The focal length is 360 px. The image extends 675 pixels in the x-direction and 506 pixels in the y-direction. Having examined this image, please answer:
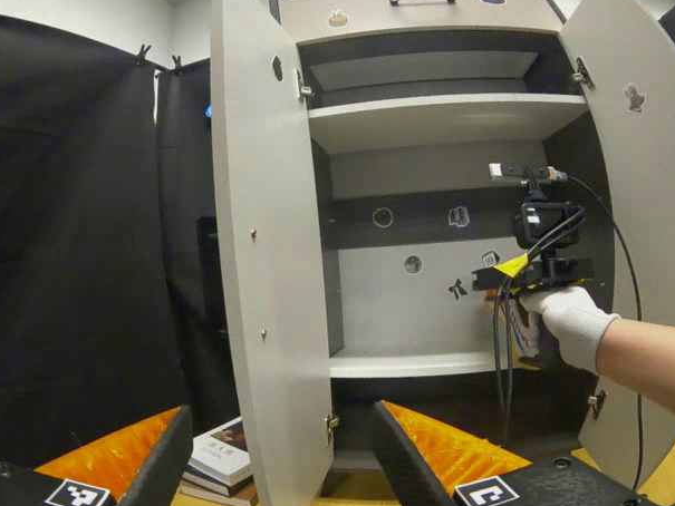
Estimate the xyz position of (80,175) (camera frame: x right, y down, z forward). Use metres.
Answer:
(-0.674, -0.242, 0.750)

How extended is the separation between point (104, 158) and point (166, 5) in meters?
1.458

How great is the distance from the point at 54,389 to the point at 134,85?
1.064 m

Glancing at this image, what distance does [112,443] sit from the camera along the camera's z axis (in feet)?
0.307

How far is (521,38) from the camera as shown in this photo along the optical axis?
18.12 inches

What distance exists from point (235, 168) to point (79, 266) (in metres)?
0.751

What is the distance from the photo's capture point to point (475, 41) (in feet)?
1.620

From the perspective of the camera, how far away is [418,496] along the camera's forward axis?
0.087 m

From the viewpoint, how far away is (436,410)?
640 mm

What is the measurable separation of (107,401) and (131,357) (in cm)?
16.5

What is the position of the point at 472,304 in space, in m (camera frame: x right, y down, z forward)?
(0.268, 0.114, 0.663)

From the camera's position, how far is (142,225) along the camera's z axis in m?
0.921

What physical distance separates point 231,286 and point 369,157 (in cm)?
51.0

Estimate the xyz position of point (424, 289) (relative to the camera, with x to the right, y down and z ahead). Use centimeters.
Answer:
(17.0, 7.9, 67.5)

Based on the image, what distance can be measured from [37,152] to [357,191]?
80.3 centimetres

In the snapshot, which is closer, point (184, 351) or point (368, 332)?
point (368, 332)

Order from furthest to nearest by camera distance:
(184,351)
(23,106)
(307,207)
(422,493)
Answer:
(184,351), (23,106), (307,207), (422,493)

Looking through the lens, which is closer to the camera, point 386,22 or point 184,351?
point 386,22

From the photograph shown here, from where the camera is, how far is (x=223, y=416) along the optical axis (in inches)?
40.44

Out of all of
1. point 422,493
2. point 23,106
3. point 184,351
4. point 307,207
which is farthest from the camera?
point 184,351

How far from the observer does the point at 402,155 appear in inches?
26.39

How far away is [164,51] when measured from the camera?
4.562ft

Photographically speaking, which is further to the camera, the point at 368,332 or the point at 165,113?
the point at 165,113
